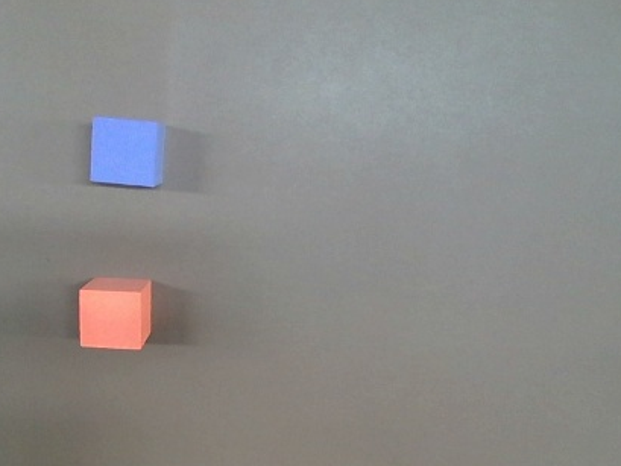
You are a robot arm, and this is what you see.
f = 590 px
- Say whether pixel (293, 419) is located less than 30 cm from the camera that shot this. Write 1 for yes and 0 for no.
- 0
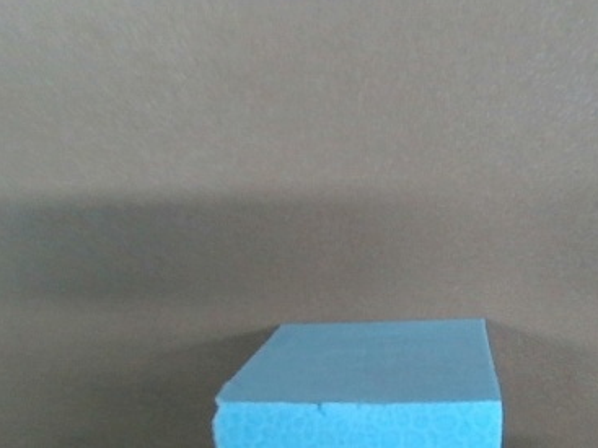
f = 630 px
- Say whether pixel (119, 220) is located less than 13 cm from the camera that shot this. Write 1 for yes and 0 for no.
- 0
